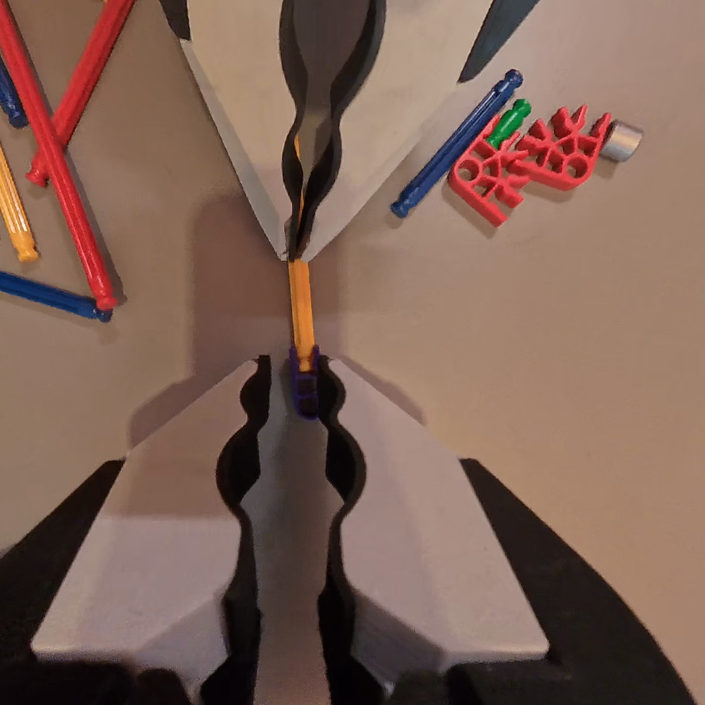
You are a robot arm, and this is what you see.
Prompt: Quick check: how far is the surface at (130, 534) from the surface at (537, 208)? Tell me briefly.
Response: They're about 15.8 cm apart.

Prompt: how far away is the surface at (144, 346) from the camera in this shot
Tell me briefly.
Response: 16.2 cm.

Prompt: Compute the depth of the surface at (0, 136) in camera coordinates. Tell me briefly.
Response: Its depth is about 16.2 cm.

Prompt: Which one's further back, the surface at (537, 208) or the surface at (102, 586)? Tell me briefly.
Response: It's the surface at (537, 208).

Prompt: Which of the surface at (247, 319) and the surface at (130, 534) is at the front, depth-wise? Tell me briefly.
Response: the surface at (130, 534)

Prompt: How far apart are the surface at (0, 136) and the surface at (247, 319) in real space, point to point? Tell me briefly.
Response: Roughly 10.0 cm.

Prompt: what is distance of the surface at (111, 285) to the camera
Tell me briefly.
Response: 14.9 cm from the camera.

